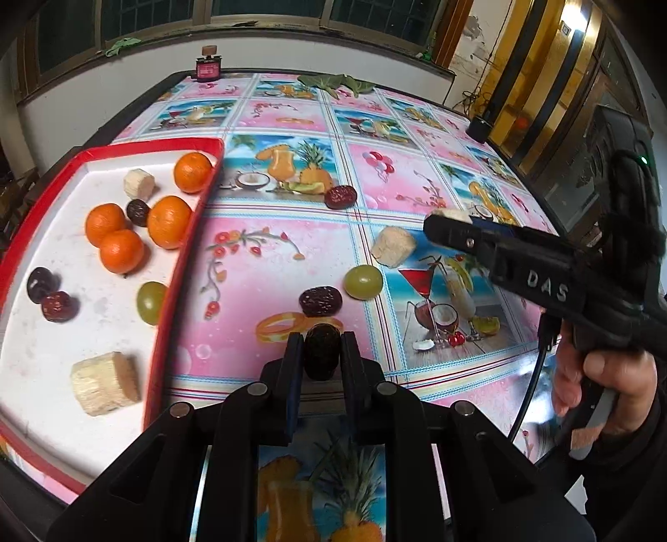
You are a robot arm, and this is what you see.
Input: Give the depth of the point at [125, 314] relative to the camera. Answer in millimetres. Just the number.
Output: 130
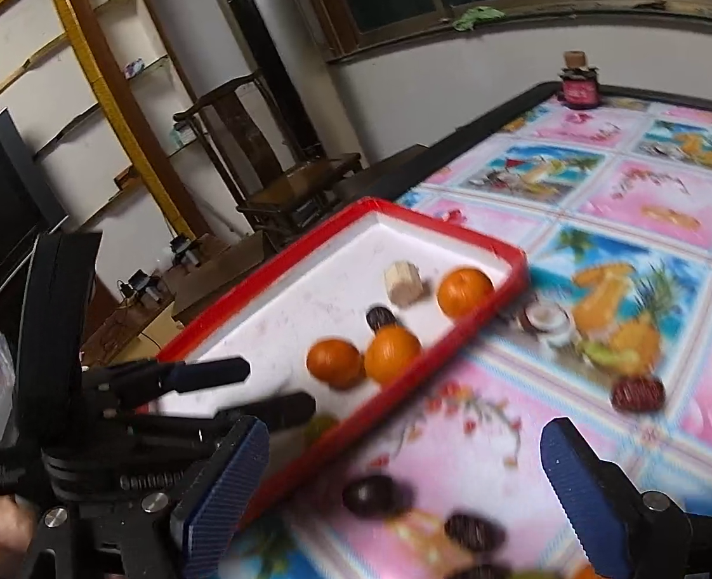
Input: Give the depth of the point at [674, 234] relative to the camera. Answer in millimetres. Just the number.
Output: 224
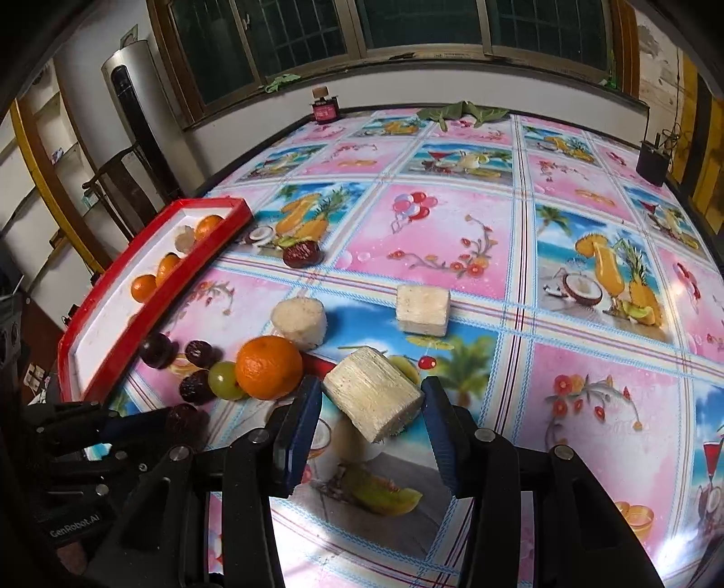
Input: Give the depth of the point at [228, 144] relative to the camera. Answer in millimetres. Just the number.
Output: 1439
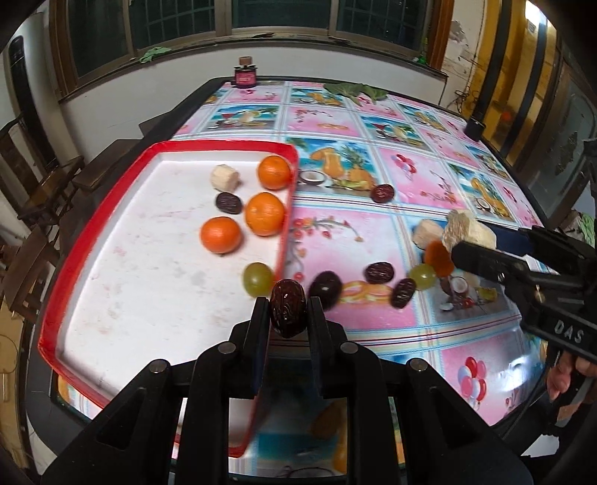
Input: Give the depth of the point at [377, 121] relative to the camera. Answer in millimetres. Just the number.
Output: 395
